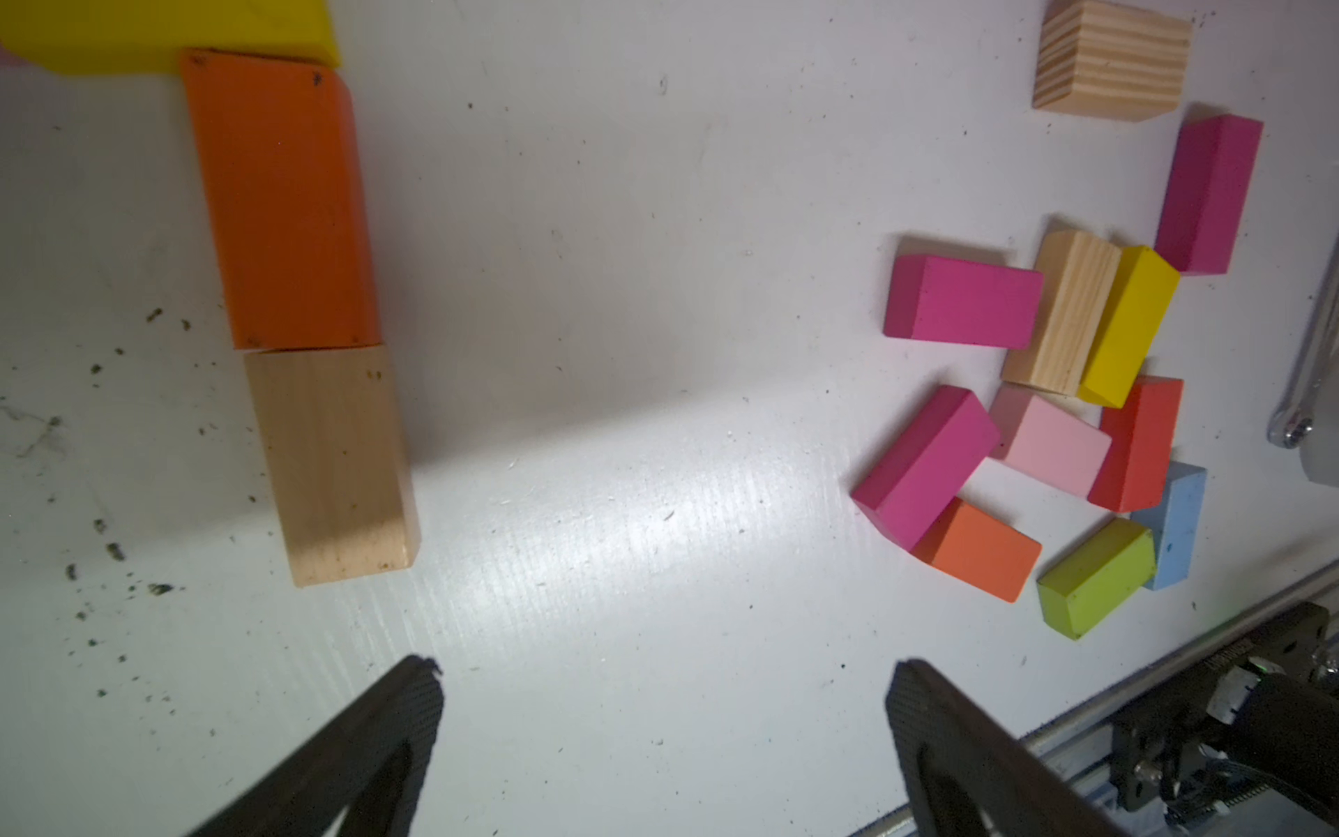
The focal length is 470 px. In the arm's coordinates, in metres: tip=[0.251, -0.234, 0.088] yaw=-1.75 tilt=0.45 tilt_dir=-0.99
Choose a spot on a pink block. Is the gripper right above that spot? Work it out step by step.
Pink block: pixel (909, 489)
Spot straight below the gripper: (598, 536)
Error right in the picture ≈ 0.118 m
Error up in the picture ≈ 0.009 m
Picture right, in the arm's axes = (cos(yaw), sin(yaw)) = (cos(-1.75), sin(-1.75)) = (-0.178, -0.984)
Picture up, in the arm's axes = (-sin(yaw), cos(yaw)) = (0.984, -0.178)
Move = error right × picture right + error up × picture up = 0.118 × (-0.178, -0.984) + 0.009 × (0.984, -0.178) = (-0.012, -0.118) m
Target = tip + move = (0.251, -0.234) + (-0.012, -0.118) = (0.239, -0.352) m
Distance to move = √((-0.012)² + (-0.118)²) = 0.119 m
Lined up (within 0.02 m)? 0.119 ≥ 0.02, so no
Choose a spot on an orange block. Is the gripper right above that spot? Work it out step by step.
Orange block: pixel (272, 111)
Spot straight below the gripper: (598, 536)
Error right in the picture ≈ -0.074 m
Error up in the picture ≈ 0.113 m
Picture right, in the arm's axes = (cos(yaw), sin(yaw)) = (cos(-1.75), sin(-1.75)) = (-0.178, -0.984)
Picture up, in the arm's axes = (-sin(yaw), cos(yaw)) = (0.984, -0.178)
Move = error right × picture right + error up × picture up = -0.074 × (-0.178, -0.984) + 0.113 × (0.984, -0.178) = (0.124, 0.053) m
Target = tip + move = (0.251, -0.234) + (0.124, 0.053) = (0.375, -0.181) m
Distance to move = √(0.124² + 0.053²) = 0.135 m
Lined up (within 0.02 m)? 0.135 ≥ 0.02, so no
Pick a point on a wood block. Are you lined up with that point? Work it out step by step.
Wood block: pixel (328, 413)
Spot straight below the gripper: (598, 536)
Error right in the picture ≈ -0.072 m
Error up in the picture ≈ 0.047 m
Picture right, in the arm's axes = (cos(yaw), sin(yaw)) = (cos(-1.75), sin(-1.75)) = (-0.178, -0.984)
Picture up, in the arm's axes = (-sin(yaw), cos(yaw)) = (0.984, -0.178)
Move = error right × picture right + error up × picture up = -0.072 × (-0.178, -0.984) + 0.047 × (0.984, -0.178) = (0.059, 0.062) m
Target = tip + move = (0.251, -0.234) + (0.059, 0.062) = (0.310, -0.172) m
Distance to move = √(0.059² + 0.062²) = 0.086 m
Lined up (within 0.02 m)? 0.086 ≥ 0.02, so no
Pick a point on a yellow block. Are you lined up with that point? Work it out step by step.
Yellow block: pixel (1146, 277)
Spot straight below the gripper: (598, 536)
Error right in the picture ≈ 0.231 m
Error up in the picture ≈ 0.088 m
Picture right, in the arm's axes = (cos(yaw), sin(yaw)) = (cos(-1.75), sin(-1.75)) = (-0.178, -0.984)
Picture up, in the arm's axes = (-sin(yaw), cos(yaw)) = (0.984, -0.178)
Move = error right × picture right + error up × picture up = 0.231 × (-0.178, -0.984) + 0.088 × (0.984, -0.178) = (0.045, -0.243) m
Target = tip + move = (0.251, -0.234) + (0.045, -0.243) = (0.296, -0.477) m
Distance to move = √(0.045² + (-0.243)²) = 0.247 m
Lined up (within 0.02 m)? 0.247 ≥ 0.02, so no
